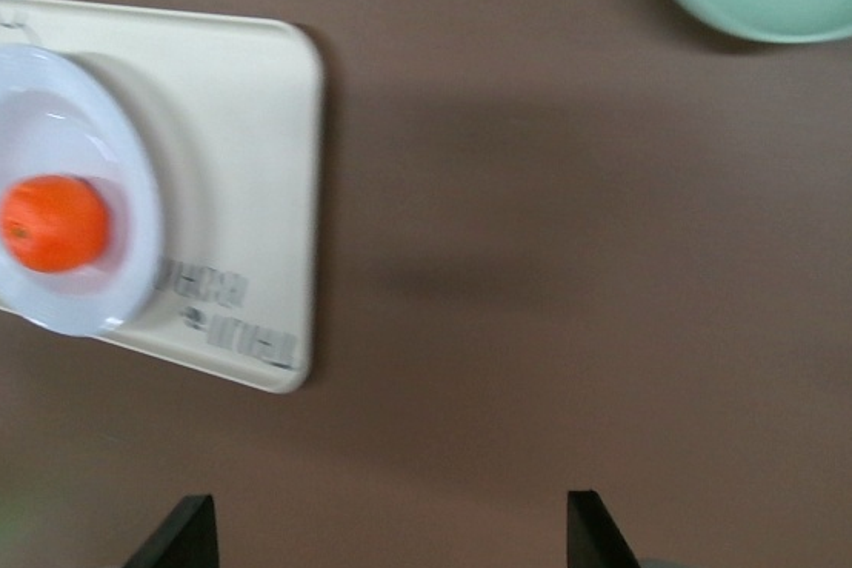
For the fingers to line up with the orange, the hand should shift 26.5 centimeters to the left.
The along-axis distance from the fingertips to the orange works out to 28.0 centimeters.
